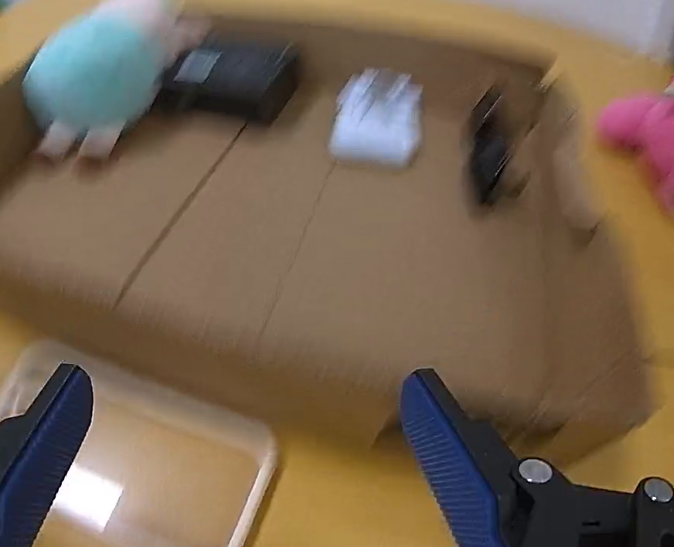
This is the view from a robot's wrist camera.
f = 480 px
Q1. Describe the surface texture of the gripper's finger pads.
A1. Fine parallel ridges

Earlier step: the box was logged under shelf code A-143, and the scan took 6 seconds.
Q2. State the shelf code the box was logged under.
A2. The box was logged under shelf code A-143.

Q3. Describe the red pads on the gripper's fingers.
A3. The pads on the gripper's fingers are blue, not red.

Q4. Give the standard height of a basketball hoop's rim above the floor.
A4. A standard basketball rim is 10 feet, or about 3.05 metres, above the floor.

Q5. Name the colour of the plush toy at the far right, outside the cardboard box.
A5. Bright pink

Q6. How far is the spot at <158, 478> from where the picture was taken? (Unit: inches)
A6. 8.3

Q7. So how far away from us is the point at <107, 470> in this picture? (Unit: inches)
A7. 8.2

